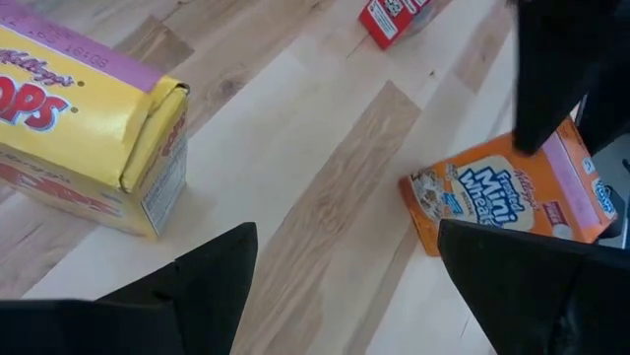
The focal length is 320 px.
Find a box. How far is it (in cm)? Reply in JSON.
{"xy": [538, 193], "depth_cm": 18.2}
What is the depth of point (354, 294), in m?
0.240
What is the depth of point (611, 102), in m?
0.185
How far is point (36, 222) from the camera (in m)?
0.177
